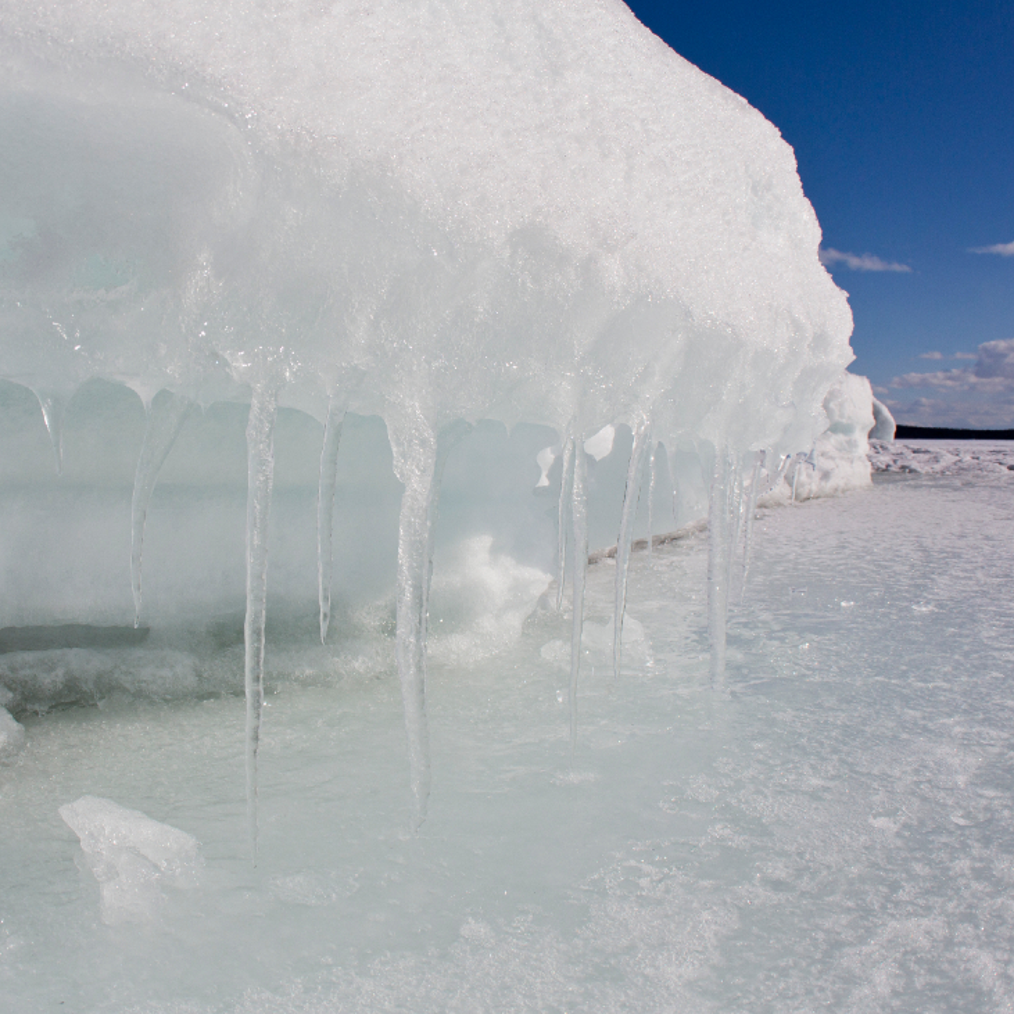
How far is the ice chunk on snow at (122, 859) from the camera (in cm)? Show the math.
Endpoints: (89, 795), (141, 920)
Real size ~ 17.3 cm
Size in the image = sqrt((141 - 89)**2 + (920 - 795)**2) = 135 px
Focal length ~ 930 px
Depth = focal length * real size / size in the image = 930 * 17.3 / 135 = 119.2 cm
